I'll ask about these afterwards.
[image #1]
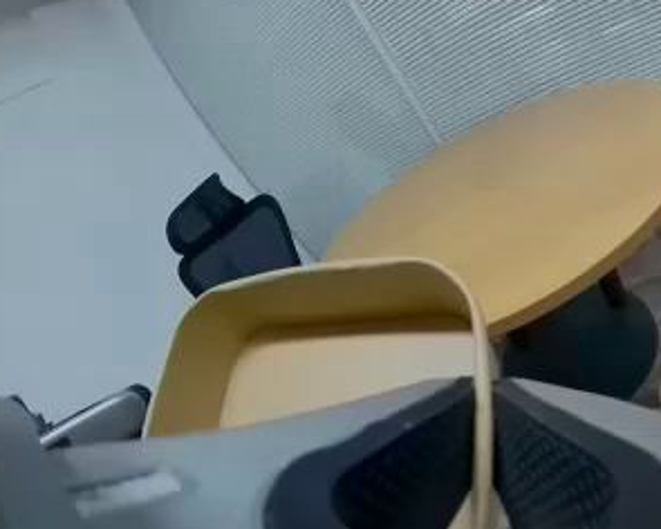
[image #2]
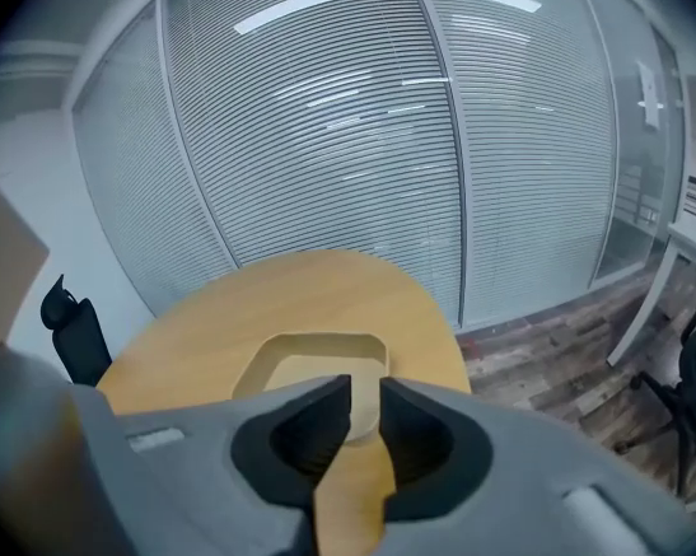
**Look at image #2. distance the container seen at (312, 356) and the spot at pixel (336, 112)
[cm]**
approximately 84.9 cm

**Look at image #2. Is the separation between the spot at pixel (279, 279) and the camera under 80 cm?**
yep

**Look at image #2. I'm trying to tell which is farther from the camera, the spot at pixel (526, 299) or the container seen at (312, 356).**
the spot at pixel (526, 299)

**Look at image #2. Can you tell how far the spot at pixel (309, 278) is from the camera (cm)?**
approximately 53.2 cm

